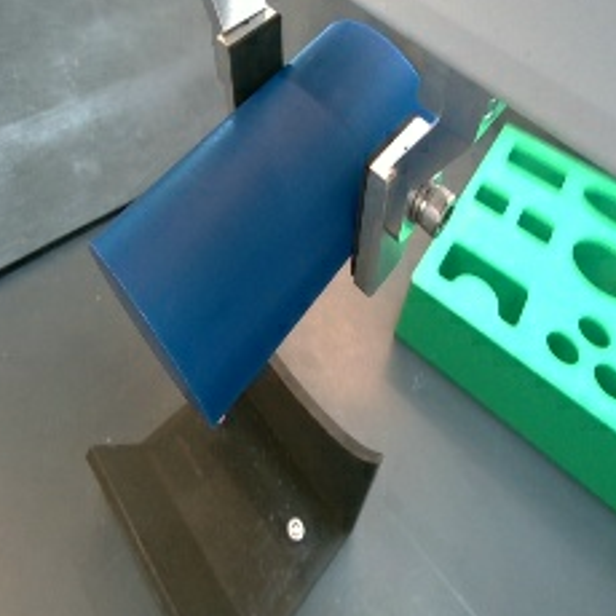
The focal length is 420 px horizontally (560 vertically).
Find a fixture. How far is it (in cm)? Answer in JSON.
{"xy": [226, 515], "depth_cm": 24.9}
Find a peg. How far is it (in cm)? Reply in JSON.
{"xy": [253, 220], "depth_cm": 11.6}
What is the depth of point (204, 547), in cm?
23.9
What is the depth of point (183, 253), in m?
0.11
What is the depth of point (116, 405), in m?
0.29
